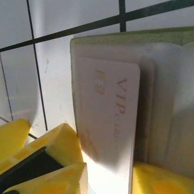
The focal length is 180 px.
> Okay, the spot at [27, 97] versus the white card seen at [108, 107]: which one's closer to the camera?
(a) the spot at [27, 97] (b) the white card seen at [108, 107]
(b)
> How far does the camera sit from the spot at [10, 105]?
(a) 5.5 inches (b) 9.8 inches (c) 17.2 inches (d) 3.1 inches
(b)
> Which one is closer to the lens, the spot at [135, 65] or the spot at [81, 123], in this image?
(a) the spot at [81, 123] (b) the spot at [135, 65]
(b)
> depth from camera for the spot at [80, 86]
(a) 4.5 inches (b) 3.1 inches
(a)
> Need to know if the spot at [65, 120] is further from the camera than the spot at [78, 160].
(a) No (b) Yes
(b)
